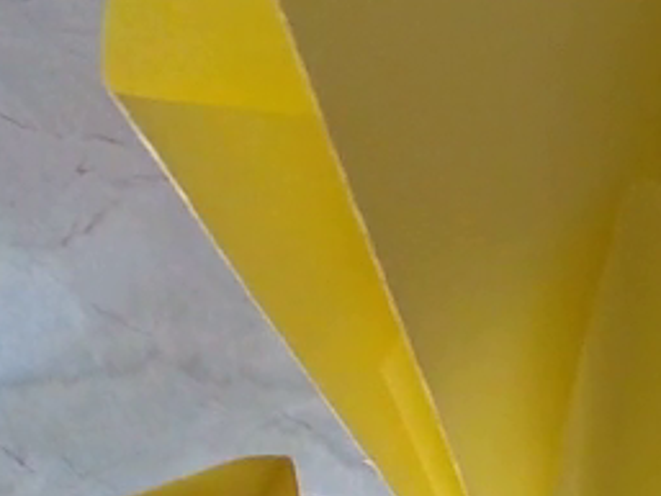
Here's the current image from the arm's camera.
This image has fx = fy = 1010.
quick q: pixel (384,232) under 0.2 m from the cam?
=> Yes
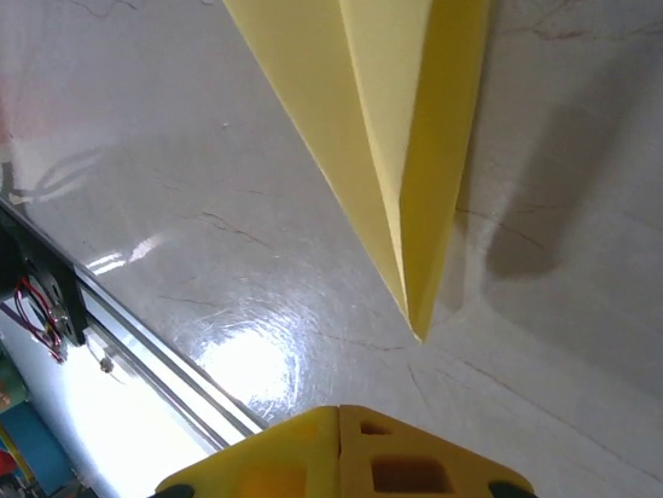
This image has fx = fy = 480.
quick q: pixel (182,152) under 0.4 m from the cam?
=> Yes
